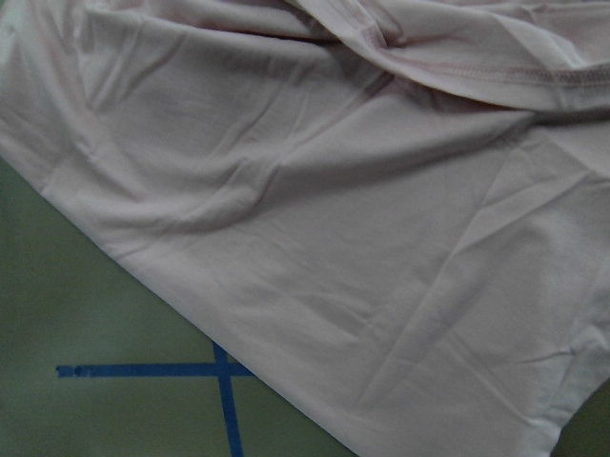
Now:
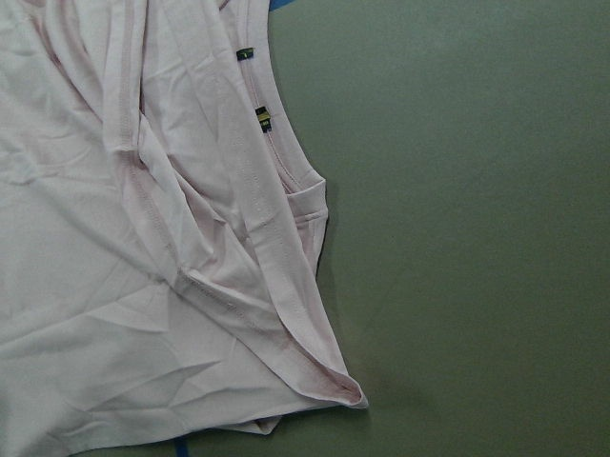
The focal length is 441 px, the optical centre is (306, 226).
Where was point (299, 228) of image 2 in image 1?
out of view
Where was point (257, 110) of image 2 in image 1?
out of view
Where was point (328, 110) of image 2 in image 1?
out of view
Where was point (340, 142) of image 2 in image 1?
out of view
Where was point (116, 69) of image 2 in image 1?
out of view
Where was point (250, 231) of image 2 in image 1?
out of view
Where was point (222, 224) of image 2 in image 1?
out of view
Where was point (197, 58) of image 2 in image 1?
out of view
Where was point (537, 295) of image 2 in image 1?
out of view
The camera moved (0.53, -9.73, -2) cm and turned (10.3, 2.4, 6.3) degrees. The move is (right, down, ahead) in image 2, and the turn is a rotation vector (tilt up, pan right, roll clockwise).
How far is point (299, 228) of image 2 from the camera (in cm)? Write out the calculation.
Same point in image 1: out of view, so can't triangulate
Depth ~ 30.1 cm
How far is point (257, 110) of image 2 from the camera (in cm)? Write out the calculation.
Same point in image 1: out of view, so can't triangulate
Depth ~ 31.2 cm
